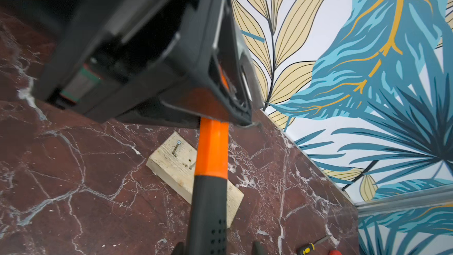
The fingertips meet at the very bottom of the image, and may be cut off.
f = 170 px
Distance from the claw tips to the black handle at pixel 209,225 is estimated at 2cm.
